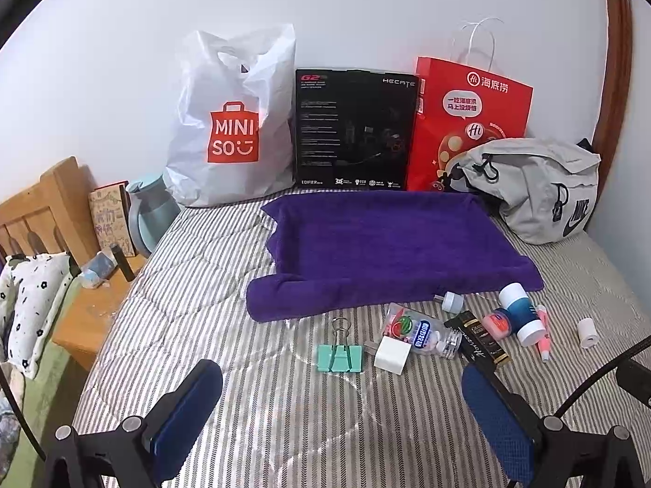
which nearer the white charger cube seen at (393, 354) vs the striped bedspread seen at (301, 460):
the striped bedspread
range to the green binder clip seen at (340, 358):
266 mm
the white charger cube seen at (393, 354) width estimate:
29 mm
